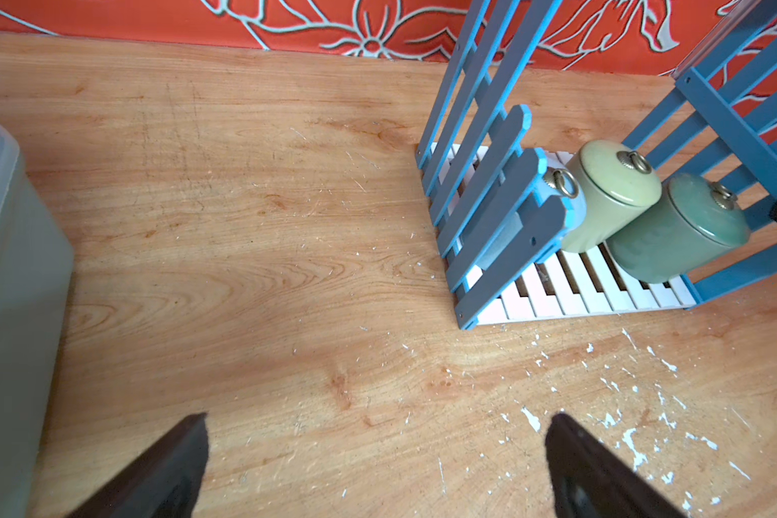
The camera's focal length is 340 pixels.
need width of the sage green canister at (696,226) approximately 7.5cm
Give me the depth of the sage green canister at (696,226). approximately 30.3cm
